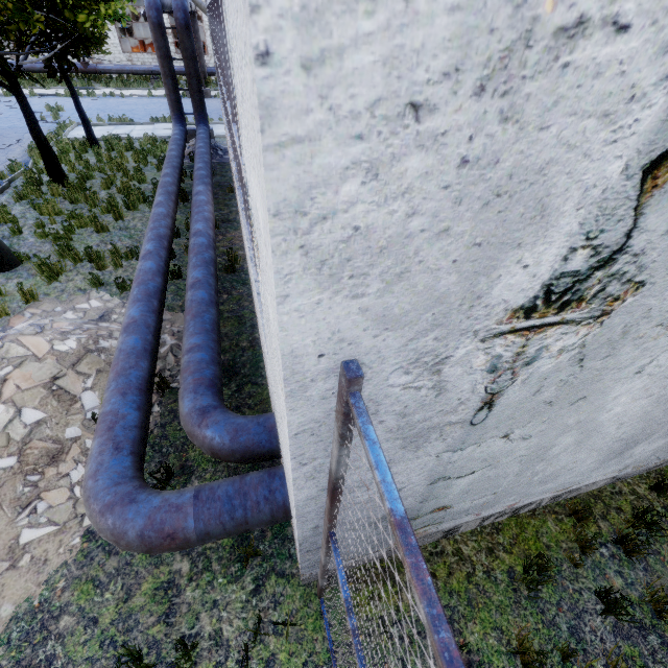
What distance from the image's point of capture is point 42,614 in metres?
3.70

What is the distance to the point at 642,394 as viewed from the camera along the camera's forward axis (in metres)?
2.65

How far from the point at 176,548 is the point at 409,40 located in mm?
4178

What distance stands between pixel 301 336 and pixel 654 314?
1.96m

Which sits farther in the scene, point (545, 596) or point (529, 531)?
point (529, 531)

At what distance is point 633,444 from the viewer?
3.71 meters

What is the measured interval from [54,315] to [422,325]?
340 inches

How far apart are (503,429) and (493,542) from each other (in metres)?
3.08

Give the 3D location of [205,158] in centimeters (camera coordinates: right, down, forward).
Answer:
(-440, -601, 1141)

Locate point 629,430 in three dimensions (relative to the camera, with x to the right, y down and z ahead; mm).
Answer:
(2916, 951, 3291)

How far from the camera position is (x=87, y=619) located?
145 inches

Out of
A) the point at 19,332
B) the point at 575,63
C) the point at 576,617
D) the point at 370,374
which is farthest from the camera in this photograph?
the point at 19,332

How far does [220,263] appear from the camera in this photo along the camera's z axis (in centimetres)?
900

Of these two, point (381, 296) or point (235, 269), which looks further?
point (235, 269)

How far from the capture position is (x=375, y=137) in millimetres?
814

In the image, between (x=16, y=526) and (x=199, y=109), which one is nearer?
(x=16, y=526)

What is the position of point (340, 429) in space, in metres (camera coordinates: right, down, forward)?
(0.03, 0.39, 1.36)

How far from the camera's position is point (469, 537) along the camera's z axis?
446 centimetres

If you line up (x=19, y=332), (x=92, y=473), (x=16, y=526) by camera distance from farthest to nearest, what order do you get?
(x=19, y=332) → (x=16, y=526) → (x=92, y=473)

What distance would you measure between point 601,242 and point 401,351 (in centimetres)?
88

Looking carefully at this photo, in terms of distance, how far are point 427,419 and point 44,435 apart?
18.1 ft

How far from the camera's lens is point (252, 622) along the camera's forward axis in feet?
12.2

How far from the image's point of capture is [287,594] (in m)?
3.93
